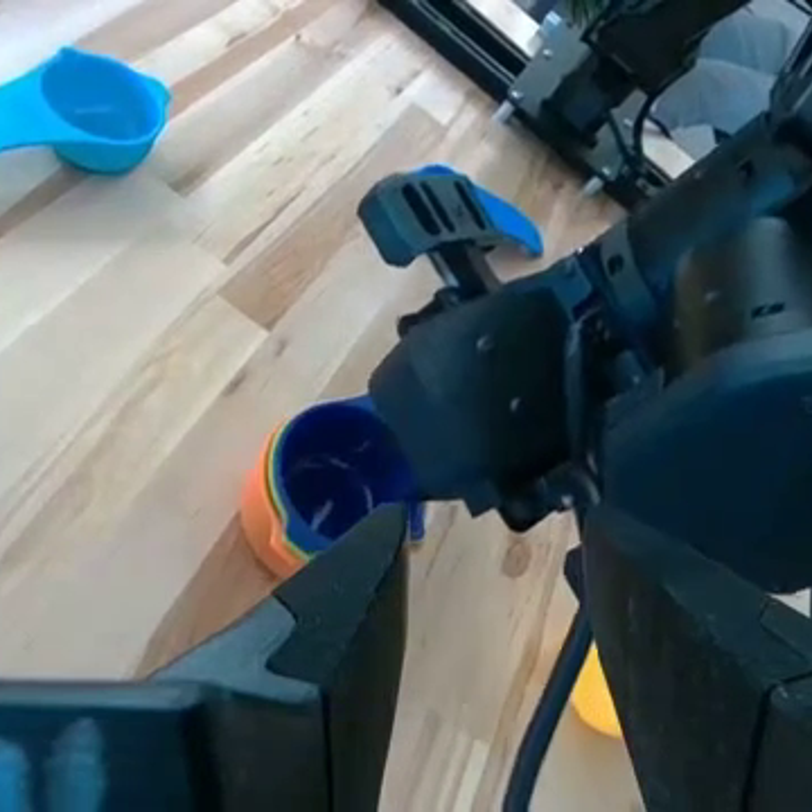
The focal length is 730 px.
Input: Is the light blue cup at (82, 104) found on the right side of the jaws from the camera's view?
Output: No.
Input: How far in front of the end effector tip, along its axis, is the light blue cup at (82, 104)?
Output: Around 35 cm.
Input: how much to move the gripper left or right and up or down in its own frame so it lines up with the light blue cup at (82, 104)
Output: Left: 22 cm, up: 8 cm.
